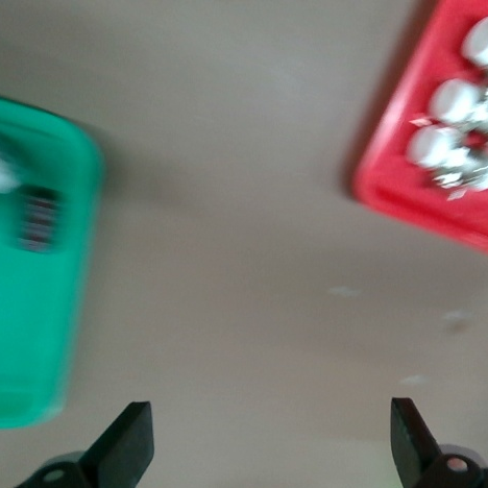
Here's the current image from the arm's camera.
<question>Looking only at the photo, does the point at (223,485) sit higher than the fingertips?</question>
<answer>no</answer>
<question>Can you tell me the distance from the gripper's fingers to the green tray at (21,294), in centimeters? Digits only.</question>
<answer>34.8</answer>
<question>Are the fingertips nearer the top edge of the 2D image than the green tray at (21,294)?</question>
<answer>no</answer>
